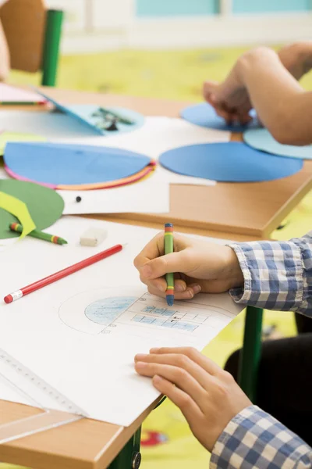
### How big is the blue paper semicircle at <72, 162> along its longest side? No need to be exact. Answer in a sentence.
I'd guess 0.2 m.

